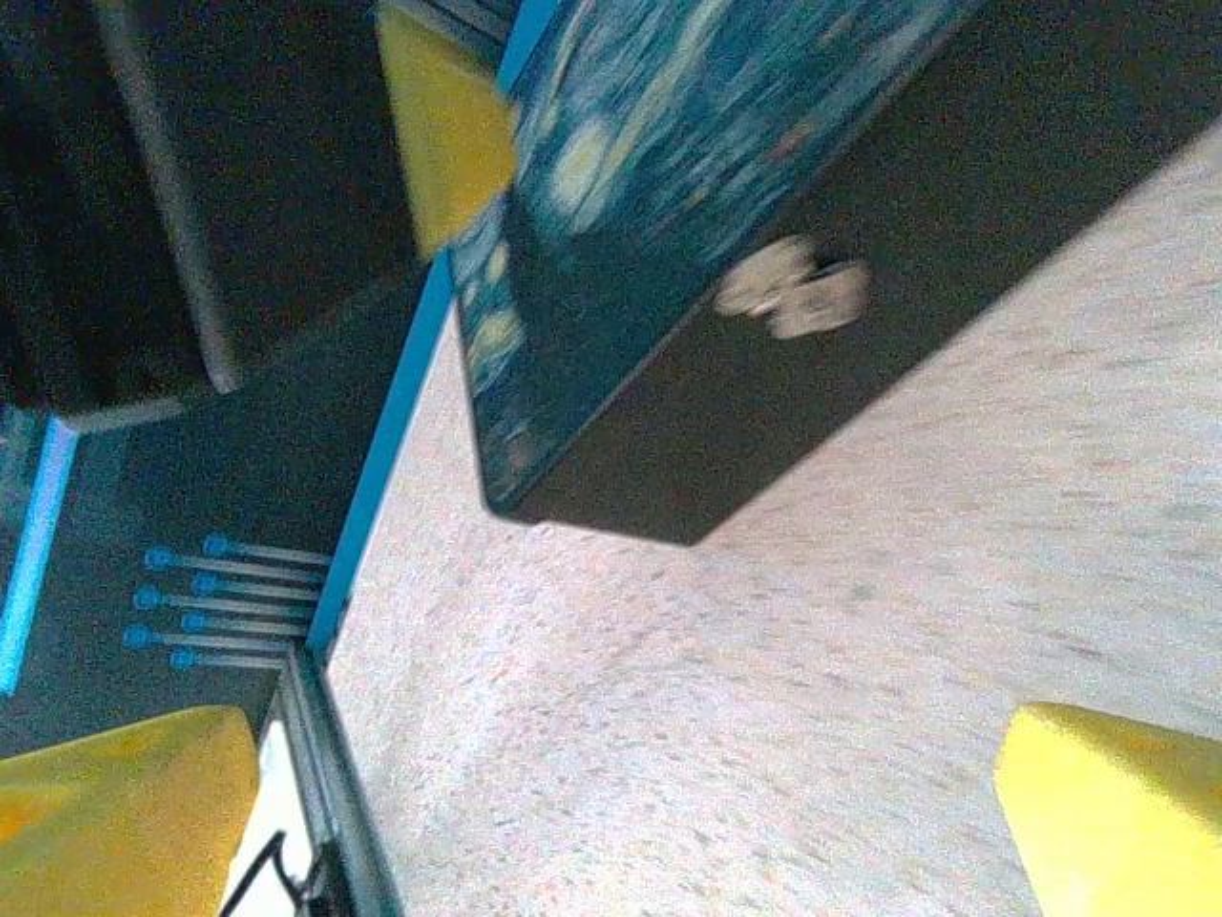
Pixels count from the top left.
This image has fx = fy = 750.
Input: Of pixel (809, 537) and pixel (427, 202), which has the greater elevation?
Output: Pixel (427, 202) is higher.
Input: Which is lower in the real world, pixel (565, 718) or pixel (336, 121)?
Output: It's pixel (565, 718).
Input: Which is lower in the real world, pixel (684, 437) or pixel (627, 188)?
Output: It's pixel (684, 437).
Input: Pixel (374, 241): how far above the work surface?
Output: Its height is 169 mm.
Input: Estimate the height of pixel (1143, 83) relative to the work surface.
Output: It's 32 mm up.
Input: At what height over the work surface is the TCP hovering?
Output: The tips are 137 mm up.
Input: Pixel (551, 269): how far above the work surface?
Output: It's 87 mm up.
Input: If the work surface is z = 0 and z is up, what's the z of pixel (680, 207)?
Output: Its height is 87 mm.
